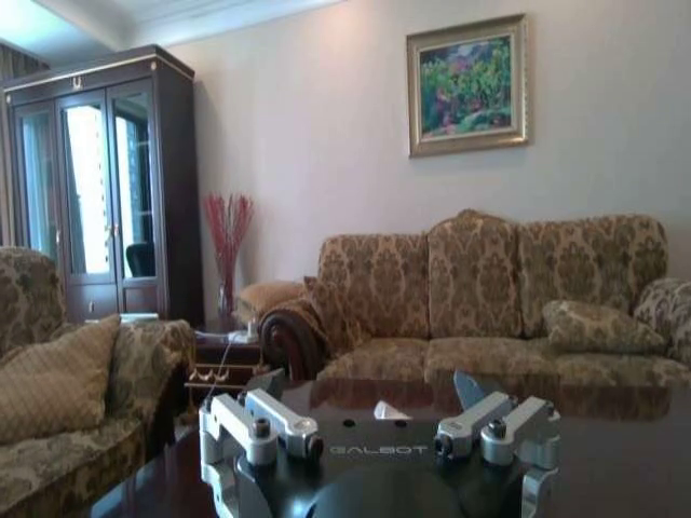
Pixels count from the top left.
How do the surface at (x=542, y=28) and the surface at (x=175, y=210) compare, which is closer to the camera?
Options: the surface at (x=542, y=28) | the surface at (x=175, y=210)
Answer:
the surface at (x=542, y=28)
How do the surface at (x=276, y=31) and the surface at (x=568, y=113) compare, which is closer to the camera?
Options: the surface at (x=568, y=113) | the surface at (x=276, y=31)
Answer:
the surface at (x=568, y=113)
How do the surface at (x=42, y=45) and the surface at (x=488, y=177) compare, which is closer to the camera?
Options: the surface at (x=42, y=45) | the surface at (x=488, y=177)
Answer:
the surface at (x=488, y=177)
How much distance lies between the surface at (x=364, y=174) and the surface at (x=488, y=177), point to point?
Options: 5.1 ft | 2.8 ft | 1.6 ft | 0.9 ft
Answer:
2.8 ft
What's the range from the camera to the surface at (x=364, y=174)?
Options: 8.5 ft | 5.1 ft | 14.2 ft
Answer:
8.5 ft
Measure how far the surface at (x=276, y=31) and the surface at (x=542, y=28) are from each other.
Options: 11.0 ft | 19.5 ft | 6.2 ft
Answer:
6.2 ft
